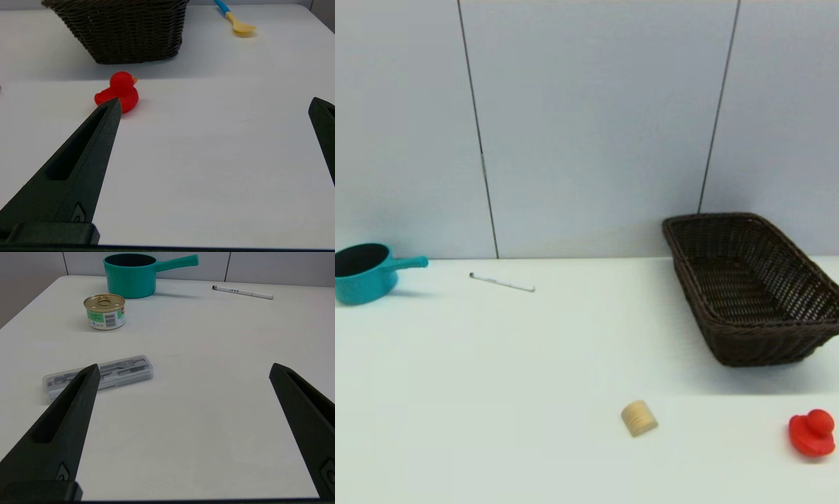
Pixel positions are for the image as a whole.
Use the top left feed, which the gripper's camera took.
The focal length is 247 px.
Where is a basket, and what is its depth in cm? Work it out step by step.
Location: (122, 23)
Edge pixels: (62, 20), (184, 20)
Span in the image = 184 - 62 = 122 px
Physical span ≈ 16.2 cm
Distance from the camera = focal length · physical span / span in the image = 247 · 16.2 / 122 = 32.8 cm
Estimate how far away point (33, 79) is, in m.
0.348
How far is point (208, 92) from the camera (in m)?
0.314
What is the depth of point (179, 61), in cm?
38.0
